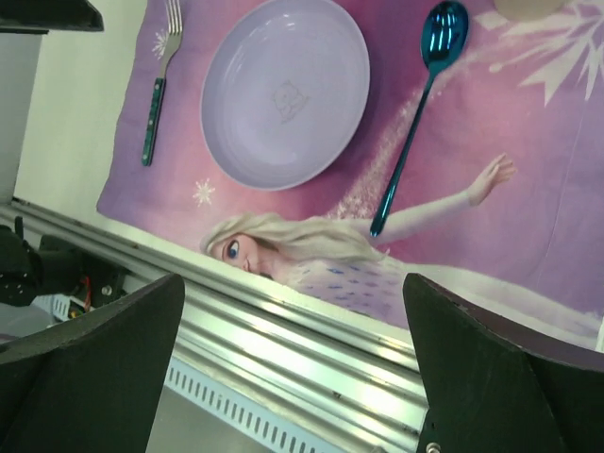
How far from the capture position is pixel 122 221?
1.675ft

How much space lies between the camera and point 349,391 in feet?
1.15

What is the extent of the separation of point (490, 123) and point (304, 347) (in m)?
0.27

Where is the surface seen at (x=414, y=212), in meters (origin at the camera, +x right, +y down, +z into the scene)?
(0.101, -0.015, 0.332)

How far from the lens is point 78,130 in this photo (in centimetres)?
57.2

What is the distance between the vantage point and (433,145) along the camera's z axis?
0.33 m

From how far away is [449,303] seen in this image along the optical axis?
0.11 m

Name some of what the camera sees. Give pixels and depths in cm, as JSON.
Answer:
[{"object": "spoon", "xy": [416, 123], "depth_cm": 33.4}]

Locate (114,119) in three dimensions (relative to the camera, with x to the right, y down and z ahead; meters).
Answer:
(-0.272, -0.160, 0.532)

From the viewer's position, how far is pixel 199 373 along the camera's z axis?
0.44 metres

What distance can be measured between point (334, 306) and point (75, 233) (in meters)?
0.43

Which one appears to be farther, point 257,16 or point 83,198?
point 83,198

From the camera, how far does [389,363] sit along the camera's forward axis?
336 mm

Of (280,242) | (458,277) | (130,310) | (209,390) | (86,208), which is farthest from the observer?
(86,208)

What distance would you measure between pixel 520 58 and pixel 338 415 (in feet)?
1.16

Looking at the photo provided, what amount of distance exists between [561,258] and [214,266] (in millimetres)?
340

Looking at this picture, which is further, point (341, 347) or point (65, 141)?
point (65, 141)

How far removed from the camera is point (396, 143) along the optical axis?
341 mm
